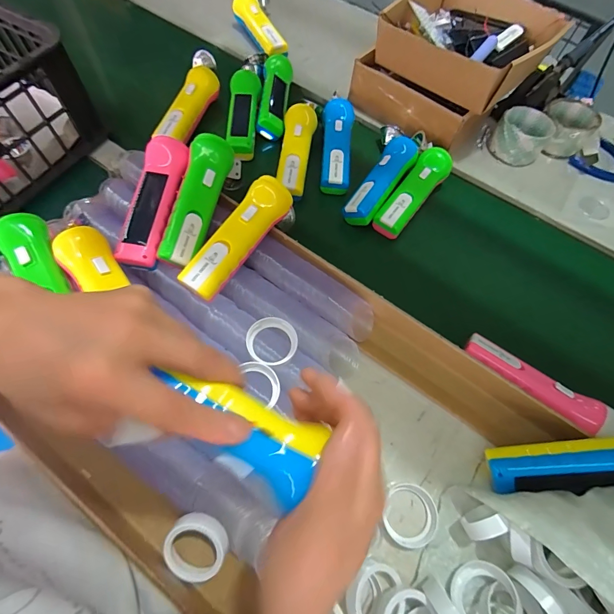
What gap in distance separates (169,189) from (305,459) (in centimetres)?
34.9

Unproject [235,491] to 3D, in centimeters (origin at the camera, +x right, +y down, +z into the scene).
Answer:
(-6.7, 17.2, 32.6)

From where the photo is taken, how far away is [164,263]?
41.1 cm

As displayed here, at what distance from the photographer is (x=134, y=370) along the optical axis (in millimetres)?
166

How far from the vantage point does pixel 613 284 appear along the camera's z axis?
0.49 metres

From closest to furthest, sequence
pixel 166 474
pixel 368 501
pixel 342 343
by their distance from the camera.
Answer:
pixel 368 501, pixel 166 474, pixel 342 343

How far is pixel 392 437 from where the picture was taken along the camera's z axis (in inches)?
14.85

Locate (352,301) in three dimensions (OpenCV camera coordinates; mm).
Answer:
(54, -7, 411)

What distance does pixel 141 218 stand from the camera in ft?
1.31

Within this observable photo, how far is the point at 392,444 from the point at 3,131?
694 mm

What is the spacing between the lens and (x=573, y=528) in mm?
277

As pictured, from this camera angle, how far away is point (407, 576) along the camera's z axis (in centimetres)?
32.5

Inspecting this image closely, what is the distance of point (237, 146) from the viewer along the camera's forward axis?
1.737ft

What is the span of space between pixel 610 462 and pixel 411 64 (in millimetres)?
564

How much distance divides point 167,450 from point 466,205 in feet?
1.76

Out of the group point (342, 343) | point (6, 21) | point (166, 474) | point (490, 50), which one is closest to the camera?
point (166, 474)

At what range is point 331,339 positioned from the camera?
1.308 ft

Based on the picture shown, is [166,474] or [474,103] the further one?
[474,103]

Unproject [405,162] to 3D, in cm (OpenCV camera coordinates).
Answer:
(14.6, -21.5, 51.7)

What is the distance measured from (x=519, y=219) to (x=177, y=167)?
0.51m

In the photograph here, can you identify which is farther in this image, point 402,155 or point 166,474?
point 402,155

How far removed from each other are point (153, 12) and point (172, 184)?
0.62 meters

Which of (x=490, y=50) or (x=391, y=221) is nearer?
(x=391, y=221)
